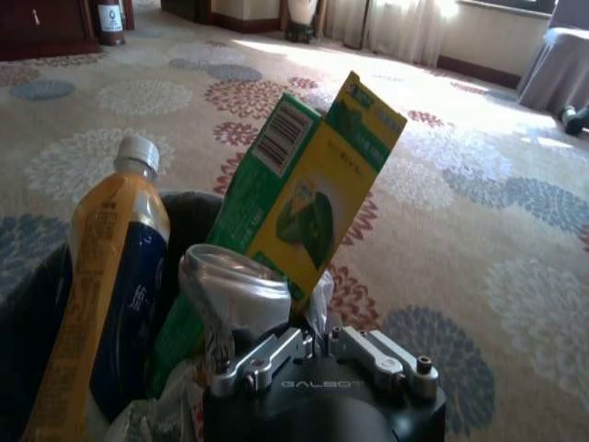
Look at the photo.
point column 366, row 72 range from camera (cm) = 243
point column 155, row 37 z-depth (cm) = 241
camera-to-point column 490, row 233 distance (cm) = 101
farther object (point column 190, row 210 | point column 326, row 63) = point column 326, row 63
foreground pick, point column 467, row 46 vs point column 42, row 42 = point column 42, row 42
